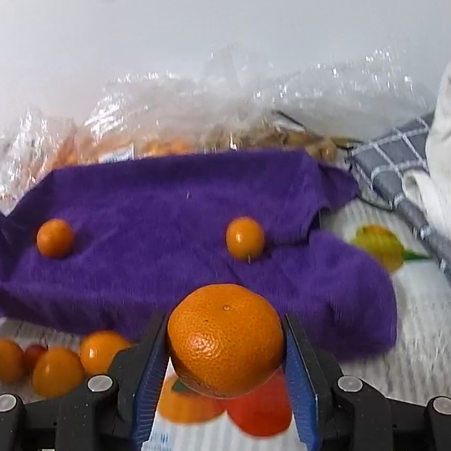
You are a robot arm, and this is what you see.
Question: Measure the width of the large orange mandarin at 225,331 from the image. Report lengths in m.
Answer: I'd say 0.038 m.

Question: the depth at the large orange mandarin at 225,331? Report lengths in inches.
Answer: 3.9 in from the camera.

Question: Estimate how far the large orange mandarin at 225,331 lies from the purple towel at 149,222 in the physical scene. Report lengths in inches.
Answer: I'd say 9.3 in.

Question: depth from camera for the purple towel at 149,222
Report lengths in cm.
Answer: 31.8 cm, roughly.

